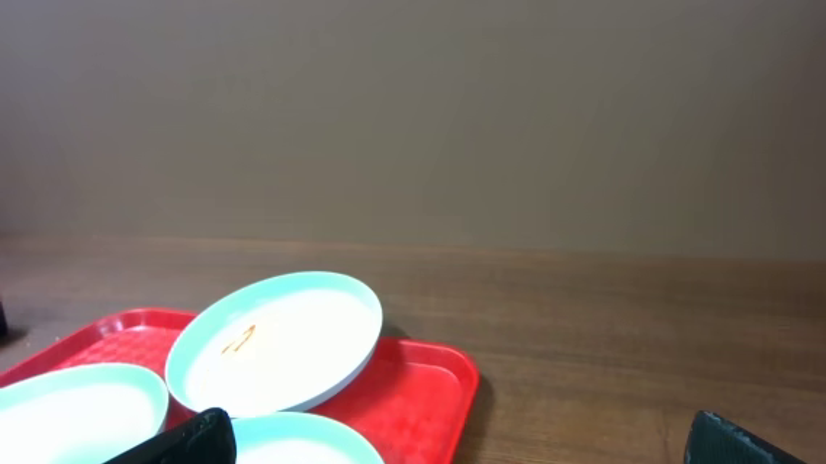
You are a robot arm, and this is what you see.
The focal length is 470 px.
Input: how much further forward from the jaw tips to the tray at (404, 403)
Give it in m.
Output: 0.213m
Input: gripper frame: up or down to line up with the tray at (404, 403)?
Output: down
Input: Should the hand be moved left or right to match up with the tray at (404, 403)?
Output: left
